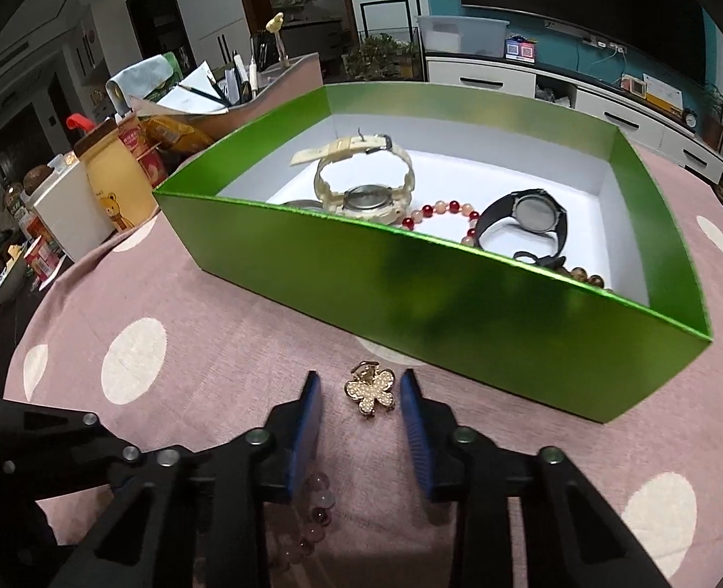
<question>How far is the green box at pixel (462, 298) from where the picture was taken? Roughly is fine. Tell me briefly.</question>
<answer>It's about 88mm away.</answer>
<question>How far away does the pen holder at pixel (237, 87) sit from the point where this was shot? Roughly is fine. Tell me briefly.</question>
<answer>Approximately 332mm.</answer>
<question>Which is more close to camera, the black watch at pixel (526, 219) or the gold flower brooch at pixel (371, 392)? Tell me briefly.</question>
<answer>Pretty sure it's the gold flower brooch.</answer>
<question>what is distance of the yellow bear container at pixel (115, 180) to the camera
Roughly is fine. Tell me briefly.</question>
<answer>Around 236mm.</answer>
